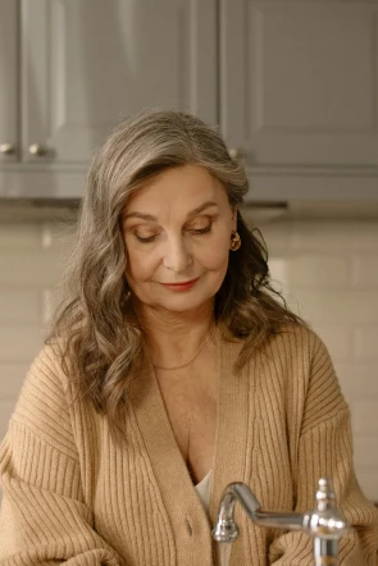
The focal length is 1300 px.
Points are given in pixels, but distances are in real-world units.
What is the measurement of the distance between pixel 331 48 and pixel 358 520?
156 centimetres

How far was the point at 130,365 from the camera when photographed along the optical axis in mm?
1952

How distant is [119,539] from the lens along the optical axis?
1907 mm

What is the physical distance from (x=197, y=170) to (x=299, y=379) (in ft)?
1.20

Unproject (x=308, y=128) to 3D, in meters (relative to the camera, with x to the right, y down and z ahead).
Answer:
(0.29, -0.37, 3.14)

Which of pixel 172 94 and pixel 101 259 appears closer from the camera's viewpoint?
pixel 101 259

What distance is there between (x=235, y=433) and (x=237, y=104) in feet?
4.36

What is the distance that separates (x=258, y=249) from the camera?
2100 mm

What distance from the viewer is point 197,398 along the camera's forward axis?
6.66 feet

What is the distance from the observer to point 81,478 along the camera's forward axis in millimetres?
1902

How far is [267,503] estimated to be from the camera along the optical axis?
195cm

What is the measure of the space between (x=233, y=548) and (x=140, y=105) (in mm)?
1434

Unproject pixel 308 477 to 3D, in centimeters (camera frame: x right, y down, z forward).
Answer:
(18, 29, 197)

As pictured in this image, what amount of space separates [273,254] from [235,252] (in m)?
1.43

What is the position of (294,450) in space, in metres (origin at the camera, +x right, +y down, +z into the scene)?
(0.16, 0.26, 1.99)

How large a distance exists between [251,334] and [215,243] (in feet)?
0.66

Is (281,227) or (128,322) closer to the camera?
(128,322)

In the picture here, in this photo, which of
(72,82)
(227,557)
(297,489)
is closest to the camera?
(227,557)

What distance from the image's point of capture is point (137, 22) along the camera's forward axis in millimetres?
3091

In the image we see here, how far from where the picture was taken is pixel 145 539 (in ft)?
6.21

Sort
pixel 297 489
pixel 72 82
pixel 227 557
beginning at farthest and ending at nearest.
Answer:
1. pixel 72 82
2. pixel 297 489
3. pixel 227 557

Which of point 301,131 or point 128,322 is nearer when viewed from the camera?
point 128,322

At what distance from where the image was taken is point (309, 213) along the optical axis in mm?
3413
